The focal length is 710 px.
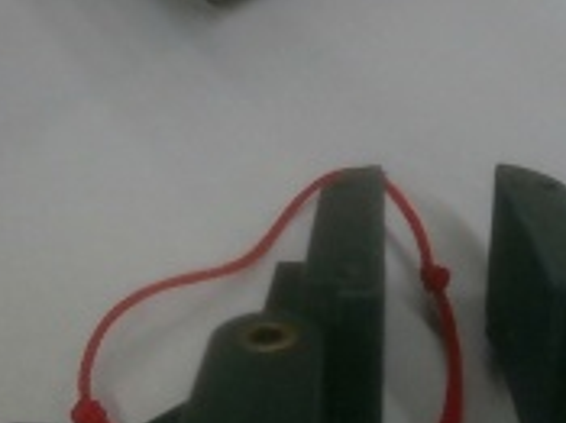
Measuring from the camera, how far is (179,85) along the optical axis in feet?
0.47

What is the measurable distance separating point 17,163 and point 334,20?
6.8 cm

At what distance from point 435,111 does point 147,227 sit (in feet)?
0.19

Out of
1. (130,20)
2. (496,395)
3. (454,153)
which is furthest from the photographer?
(130,20)

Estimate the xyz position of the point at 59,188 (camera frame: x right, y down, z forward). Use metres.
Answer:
(-0.040, -0.004, 0.135)

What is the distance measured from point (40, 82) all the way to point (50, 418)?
0.221 ft

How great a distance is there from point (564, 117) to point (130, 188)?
0.08 metres

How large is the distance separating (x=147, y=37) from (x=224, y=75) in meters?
0.02

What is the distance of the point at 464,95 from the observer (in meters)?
0.13

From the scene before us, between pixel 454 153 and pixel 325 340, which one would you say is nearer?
pixel 325 340

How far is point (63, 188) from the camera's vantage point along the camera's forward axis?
5.32 inches

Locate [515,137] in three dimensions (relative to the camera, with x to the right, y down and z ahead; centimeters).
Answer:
(4.4, -1.4, 12.7)

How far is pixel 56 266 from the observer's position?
128 mm

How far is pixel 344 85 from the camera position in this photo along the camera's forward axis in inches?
5.41

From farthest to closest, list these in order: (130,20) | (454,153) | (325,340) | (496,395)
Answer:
1. (130,20)
2. (454,153)
3. (496,395)
4. (325,340)

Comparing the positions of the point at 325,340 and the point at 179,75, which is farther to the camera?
the point at 179,75

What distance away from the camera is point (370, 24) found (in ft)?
0.47

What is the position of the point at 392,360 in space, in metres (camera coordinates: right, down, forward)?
(0.018, 0.024, 0.112)

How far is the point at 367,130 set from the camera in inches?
5.19

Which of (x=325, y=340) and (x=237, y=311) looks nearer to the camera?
(x=325, y=340)

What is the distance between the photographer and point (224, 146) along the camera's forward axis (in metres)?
0.14

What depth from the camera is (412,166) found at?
0.13 metres

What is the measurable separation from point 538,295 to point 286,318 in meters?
0.03
